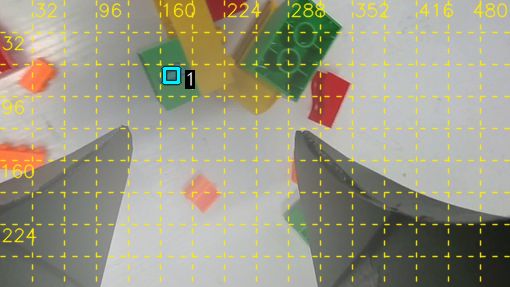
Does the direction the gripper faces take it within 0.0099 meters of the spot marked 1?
No
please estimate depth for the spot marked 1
0.174 meters
